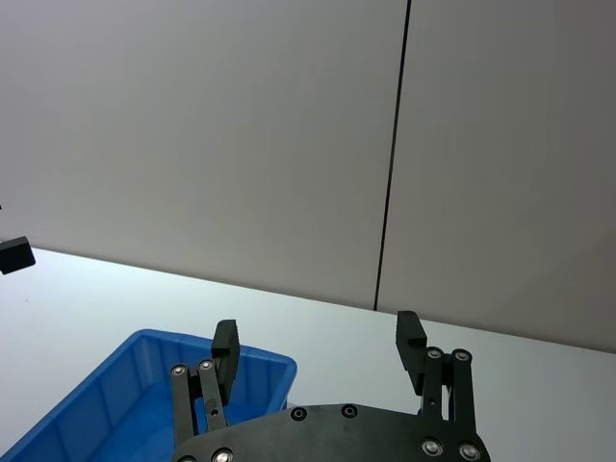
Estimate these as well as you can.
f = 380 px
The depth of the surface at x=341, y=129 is 0.496 m.
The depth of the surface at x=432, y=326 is 0.536 m.
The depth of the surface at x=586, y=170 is 0.430 m.
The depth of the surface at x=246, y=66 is 0.503 m.
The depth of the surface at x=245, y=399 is 0.391 m.
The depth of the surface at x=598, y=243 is 0.453 m.
